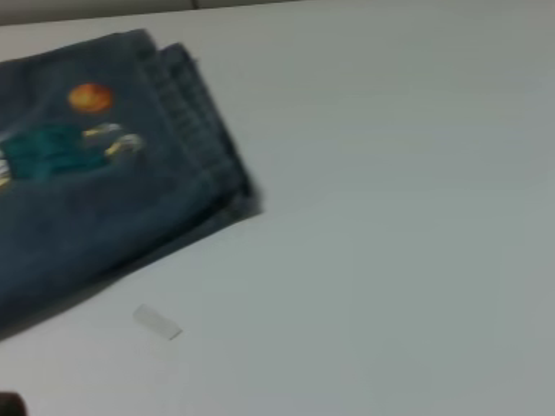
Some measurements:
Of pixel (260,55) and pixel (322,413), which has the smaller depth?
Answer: Pixel (322,413) is closest.
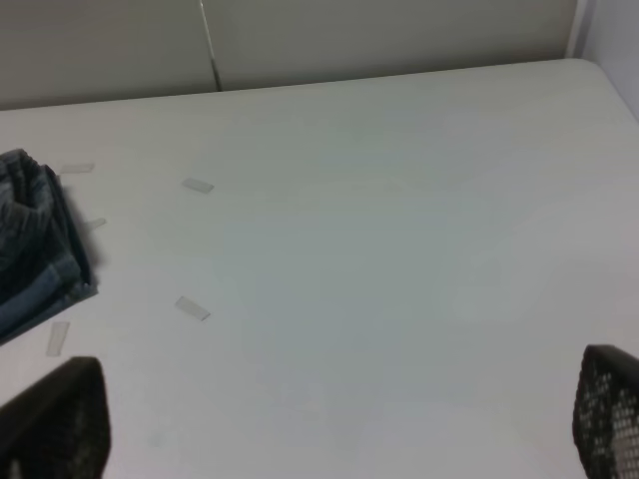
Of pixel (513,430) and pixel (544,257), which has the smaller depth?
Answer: Pixel (513,430) is closest.
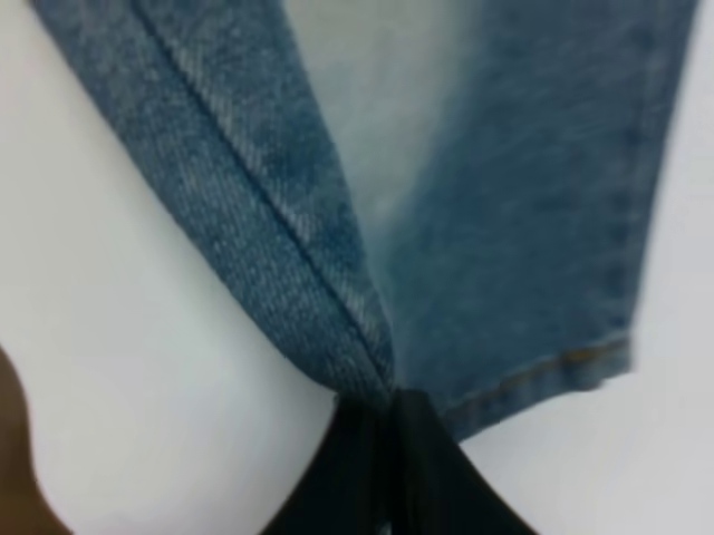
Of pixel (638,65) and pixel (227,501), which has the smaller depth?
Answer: Pixel (638,65) is closest.
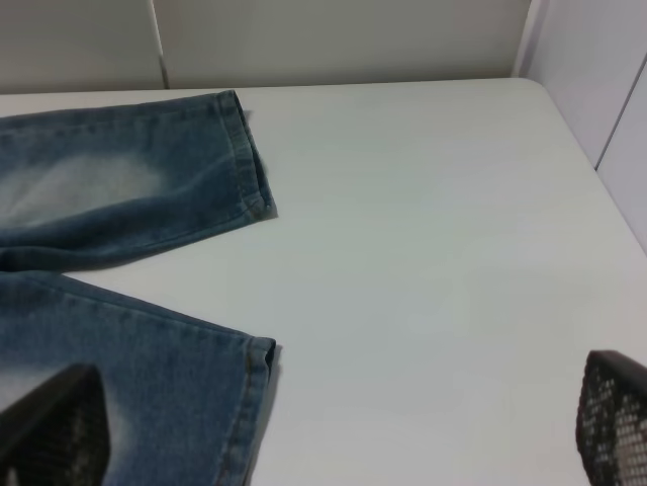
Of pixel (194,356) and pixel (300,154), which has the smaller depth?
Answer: Pixel (194,356) is closest.
